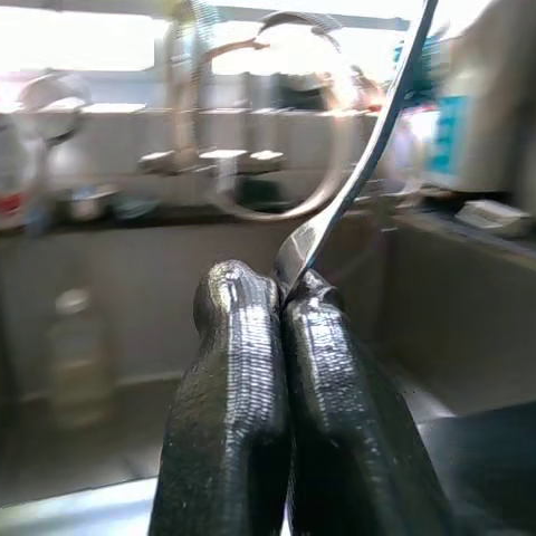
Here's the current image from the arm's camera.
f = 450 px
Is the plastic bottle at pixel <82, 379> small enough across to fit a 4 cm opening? no
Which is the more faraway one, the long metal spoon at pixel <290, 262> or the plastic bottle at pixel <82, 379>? plastic bottle
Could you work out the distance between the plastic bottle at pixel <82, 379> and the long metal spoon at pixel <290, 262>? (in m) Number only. 0.478
